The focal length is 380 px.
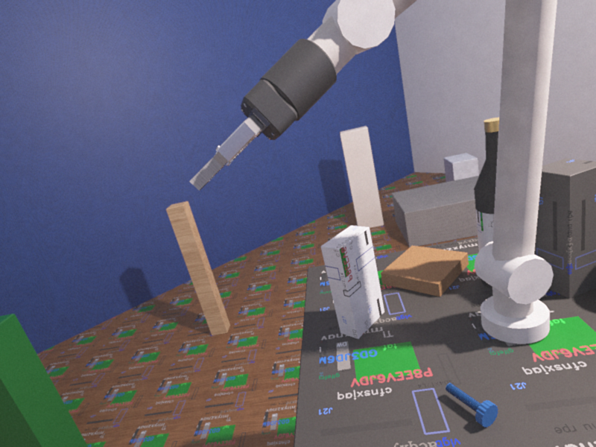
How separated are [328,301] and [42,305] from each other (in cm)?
239.6

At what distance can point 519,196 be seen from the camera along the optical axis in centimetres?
50.1

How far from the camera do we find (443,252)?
811mm

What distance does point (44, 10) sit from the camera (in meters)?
2.234

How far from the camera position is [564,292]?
629 mm

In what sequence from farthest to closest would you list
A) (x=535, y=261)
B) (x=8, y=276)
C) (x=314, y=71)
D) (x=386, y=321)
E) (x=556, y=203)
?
1. (x=8, y=276)
2. (x=386, y=321)
3. (x=556, y=203)
4. (x=535, y=261)
5. (x=314, y=71)

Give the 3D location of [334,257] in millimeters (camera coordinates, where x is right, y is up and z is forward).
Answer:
(58, -55, 611)

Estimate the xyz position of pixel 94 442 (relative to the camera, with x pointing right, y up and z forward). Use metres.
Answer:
(-0.867, -0.934, 1.617)

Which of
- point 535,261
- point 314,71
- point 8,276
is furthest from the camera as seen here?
point 8,276

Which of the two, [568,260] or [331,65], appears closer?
[331,65]

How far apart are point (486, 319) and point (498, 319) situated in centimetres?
1.8

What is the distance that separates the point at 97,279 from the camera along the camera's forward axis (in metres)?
2.600

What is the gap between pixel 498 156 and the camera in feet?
1.690

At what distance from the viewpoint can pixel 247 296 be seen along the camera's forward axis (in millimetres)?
2527

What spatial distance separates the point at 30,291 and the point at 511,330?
8.931 feet

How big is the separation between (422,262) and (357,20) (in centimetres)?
51.1

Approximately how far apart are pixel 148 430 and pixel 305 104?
167.4 centimetres

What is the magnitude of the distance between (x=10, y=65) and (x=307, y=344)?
2.516 m

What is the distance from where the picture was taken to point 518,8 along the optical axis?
441 mm

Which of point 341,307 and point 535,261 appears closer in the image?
point 535,261

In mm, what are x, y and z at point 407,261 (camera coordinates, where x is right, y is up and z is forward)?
(235, -81, 810)

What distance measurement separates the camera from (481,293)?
0.693m
